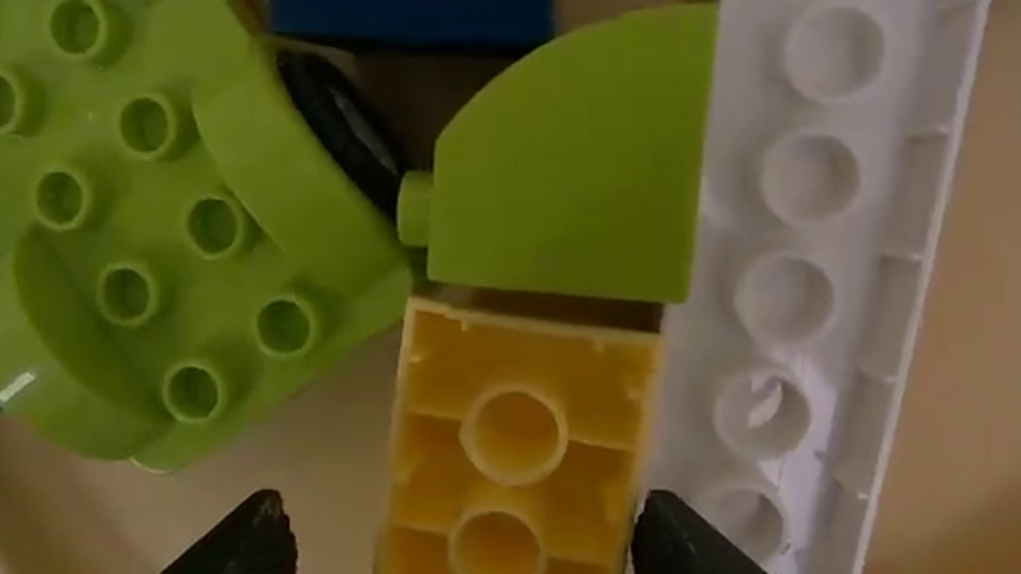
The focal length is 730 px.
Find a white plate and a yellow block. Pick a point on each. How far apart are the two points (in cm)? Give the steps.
White plate: pixel (818, 262), depth ~ 9.8 cm
Yellow block: pixel (517, 494), depth ~ 8.1 cm
Offset in the image plane ~ 4.9 cm
Depth offset = 9.8 - 8.1 = 1.7 cm
Total distance = sqrt(offset in the image plane**2 + depth offset**2) = sqrt(4.9**2 + 1.7**2) = 5.2 cm
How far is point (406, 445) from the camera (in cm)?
8.3
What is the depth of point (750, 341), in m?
0.102
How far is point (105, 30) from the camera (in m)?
0.089
